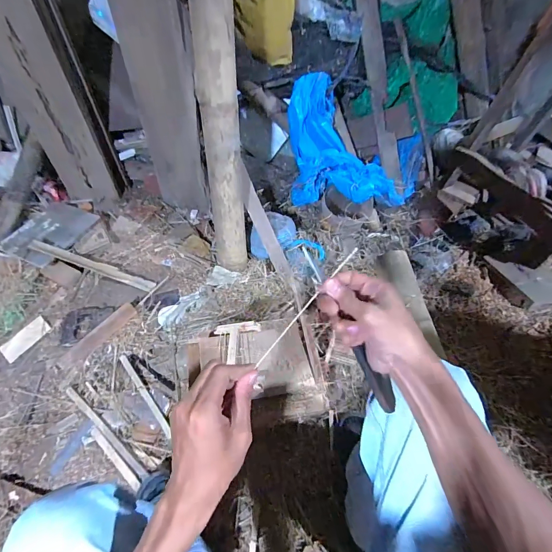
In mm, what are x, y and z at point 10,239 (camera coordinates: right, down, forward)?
(-790, -108, 976)

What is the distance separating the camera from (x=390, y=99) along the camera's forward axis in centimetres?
95.4

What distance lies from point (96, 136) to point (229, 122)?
51.8 centimetres

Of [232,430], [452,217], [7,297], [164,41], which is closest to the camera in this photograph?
[232,430]

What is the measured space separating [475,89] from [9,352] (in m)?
1.48

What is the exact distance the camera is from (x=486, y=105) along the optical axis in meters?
1.03

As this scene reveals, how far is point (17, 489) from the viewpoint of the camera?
2.268 feet

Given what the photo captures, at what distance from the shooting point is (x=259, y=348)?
2.077ft

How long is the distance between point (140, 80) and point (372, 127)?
646 millimetres

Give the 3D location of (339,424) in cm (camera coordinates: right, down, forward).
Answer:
(13.4, 31.6, 72.3)

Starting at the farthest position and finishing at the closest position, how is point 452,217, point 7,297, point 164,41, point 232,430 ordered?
1. point 452,217
2. point 7,297
3. point 164,41
4. point 232,430

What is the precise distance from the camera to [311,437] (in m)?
0.72

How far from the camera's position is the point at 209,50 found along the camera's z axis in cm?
64.8

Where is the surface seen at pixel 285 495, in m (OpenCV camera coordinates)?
(0.018, 0.448, 0.685)

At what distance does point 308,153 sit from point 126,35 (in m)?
0.52

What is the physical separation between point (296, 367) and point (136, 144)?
0.92 m

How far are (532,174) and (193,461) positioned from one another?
1.16m

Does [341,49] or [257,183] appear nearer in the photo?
[341,49]

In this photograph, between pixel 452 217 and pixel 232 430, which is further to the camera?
pixel 452 217

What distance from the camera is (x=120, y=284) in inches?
37.70

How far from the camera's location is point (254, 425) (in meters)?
0.73

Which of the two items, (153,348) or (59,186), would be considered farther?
(59,186)

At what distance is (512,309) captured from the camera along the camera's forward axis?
2.843ft
